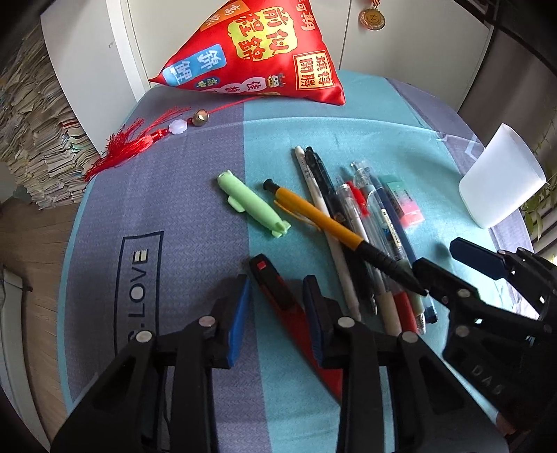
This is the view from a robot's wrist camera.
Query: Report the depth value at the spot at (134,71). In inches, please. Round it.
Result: 13 in
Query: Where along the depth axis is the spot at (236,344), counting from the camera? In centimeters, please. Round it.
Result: 7 cm
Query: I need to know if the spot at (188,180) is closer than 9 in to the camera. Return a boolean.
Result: true
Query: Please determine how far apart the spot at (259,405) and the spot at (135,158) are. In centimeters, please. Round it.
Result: 23 cm
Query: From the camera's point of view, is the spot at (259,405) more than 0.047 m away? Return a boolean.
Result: true
